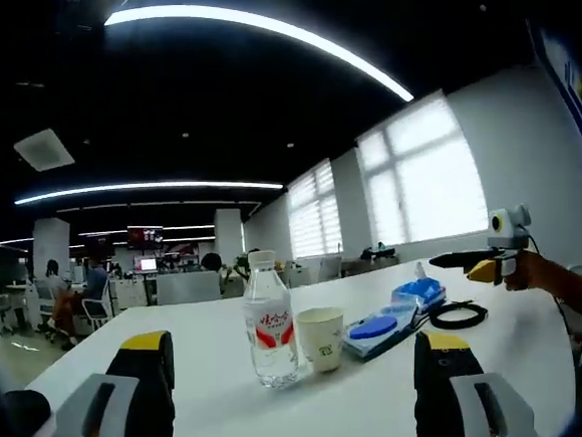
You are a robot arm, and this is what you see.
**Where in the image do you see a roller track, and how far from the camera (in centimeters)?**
The camera can't see the roller track from here.

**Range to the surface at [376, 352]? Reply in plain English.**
Estimated at 26.5 centimeters.

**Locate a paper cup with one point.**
[321, 338]

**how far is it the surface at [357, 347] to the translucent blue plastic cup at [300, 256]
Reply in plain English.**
I'd need a view that shows the translucent blue plastic cup, and this one doesn't.

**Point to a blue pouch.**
[421, 292]

